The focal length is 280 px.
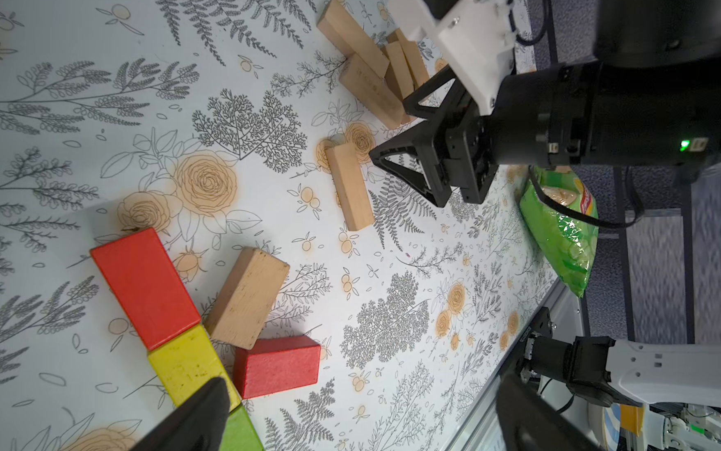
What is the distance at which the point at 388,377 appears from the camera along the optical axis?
299 millimetres

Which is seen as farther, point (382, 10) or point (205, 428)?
point (382, 10)

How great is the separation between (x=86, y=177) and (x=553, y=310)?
74.3 centimetres

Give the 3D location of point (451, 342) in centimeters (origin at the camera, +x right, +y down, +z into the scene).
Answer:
(12.3, 14.7, 37.0)

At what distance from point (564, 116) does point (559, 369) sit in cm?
45.7

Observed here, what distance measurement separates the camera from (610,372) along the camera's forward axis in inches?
15.67

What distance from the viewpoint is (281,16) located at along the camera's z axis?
0.23 m

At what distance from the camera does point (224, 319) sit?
0.17m

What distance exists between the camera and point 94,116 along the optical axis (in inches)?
6.35

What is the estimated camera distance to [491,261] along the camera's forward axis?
0.44 meters

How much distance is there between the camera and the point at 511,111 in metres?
0.19

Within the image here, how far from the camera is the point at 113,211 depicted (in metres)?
0.17

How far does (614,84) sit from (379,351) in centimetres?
26.8

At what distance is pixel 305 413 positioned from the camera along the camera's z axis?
0.24 metres

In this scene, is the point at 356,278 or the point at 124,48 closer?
the point at 124,48

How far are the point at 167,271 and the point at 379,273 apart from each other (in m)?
0.19

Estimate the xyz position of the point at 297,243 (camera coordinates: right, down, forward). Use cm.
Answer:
(-5.4, 1.5, 23.8)

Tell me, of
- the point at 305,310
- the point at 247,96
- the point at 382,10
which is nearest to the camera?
the point at 247,96

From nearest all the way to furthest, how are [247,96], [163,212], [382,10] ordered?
[163,212] → [247,96] → [382,10]

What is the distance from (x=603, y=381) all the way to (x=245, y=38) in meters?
0.60

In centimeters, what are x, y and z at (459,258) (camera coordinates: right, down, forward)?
(13.7, 4.3, 38.3)

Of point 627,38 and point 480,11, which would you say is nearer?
point 627,38

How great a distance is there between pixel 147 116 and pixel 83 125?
3.1 centimetres
